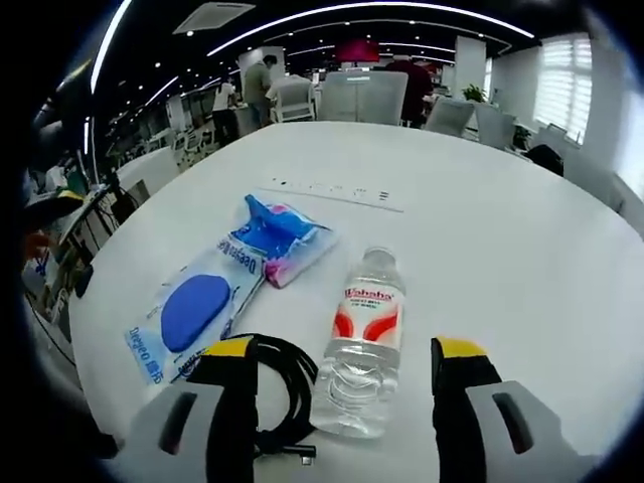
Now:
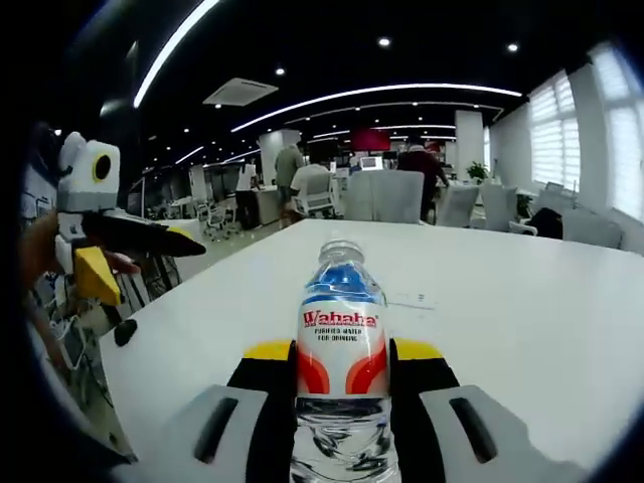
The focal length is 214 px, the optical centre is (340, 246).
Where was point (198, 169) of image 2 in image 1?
[176, 100]
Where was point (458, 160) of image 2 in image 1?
[455, 84]
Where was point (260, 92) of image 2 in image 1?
[235, 11]
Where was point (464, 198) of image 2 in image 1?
[456, 113]
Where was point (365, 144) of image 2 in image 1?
[352, 55]
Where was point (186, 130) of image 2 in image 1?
[157, 64]
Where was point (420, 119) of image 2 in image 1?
[416, 38]
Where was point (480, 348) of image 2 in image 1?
[464, 277]
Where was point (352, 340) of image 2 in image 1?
moved
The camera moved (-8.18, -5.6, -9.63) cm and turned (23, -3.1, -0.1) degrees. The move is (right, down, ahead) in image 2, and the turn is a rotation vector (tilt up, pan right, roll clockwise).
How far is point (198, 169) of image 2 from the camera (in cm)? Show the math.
In image 1: (176, 100)
Lens distortion: too large to triangulate
Estimated depth ≈ 455.8 cm
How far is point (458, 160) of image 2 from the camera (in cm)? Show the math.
In image 1: (455, 84)
Lens distortion: too large to triangulate
Estimated depth ≈ 467.3 cm
